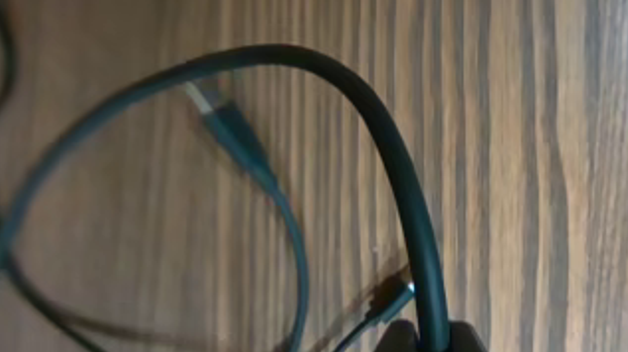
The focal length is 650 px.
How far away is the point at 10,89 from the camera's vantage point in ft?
0.90

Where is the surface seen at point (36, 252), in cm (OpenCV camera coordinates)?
(-10.7, 2.9, 28.0)

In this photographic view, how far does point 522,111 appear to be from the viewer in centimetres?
24.2

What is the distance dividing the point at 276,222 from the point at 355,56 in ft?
0.24

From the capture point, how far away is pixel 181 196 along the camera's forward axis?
26.8 centimetres

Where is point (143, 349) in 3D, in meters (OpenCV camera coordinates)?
(-0.065, 0.068, 0.279)

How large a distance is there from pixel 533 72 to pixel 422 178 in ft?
0.20

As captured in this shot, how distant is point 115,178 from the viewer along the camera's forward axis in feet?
0.89

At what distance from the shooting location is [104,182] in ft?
0.89

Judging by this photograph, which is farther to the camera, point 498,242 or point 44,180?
point 44,180

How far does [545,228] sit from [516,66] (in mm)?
66

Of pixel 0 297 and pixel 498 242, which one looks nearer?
pixel 498 242

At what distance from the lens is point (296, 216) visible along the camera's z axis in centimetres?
26.1

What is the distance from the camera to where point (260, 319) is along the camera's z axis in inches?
10.61

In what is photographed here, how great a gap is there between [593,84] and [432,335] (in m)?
0.18

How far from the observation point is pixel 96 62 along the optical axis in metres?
0.27

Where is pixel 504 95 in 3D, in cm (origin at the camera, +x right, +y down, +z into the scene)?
(7.5, -3.1, 24.2)

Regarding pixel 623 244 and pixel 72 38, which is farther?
pixel 72 38

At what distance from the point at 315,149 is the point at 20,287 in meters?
0.13

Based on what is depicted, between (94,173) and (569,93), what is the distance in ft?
0.62

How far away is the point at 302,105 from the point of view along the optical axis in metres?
0.26
